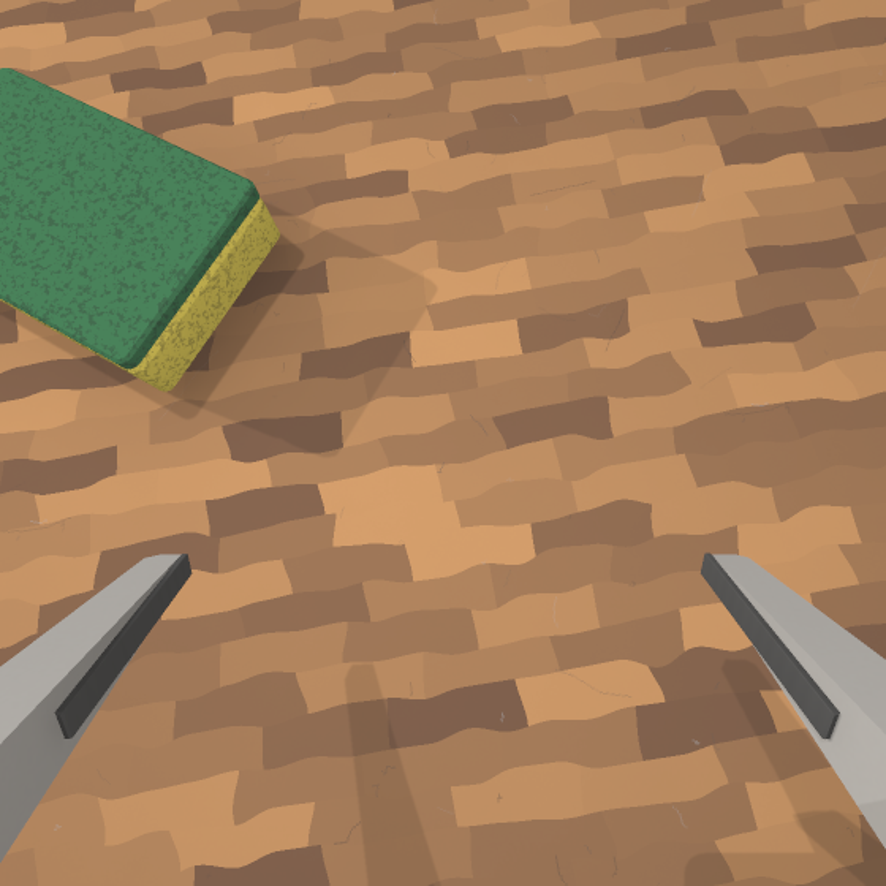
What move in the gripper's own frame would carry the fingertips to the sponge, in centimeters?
left: 9.7 cm, up: 5.5 cm, forward: 8.9 cm

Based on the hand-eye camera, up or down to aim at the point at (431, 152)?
up

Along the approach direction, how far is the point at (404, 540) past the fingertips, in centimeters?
5.4 cm

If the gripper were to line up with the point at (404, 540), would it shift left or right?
left

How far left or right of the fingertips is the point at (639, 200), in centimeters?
right: 6.7 cm

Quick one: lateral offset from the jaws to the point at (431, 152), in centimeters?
left: 0.5 cm

